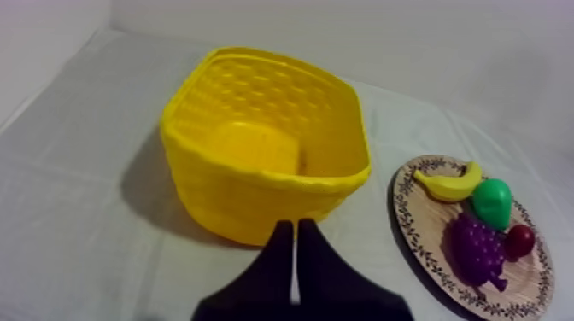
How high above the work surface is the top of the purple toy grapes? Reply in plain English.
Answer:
Its top is 5.1 centimetres up.
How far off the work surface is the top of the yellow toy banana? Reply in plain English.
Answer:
Its top is 3.8 centimetres up.
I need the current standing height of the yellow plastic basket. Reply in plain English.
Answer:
It's 11.3 centimetres tall.
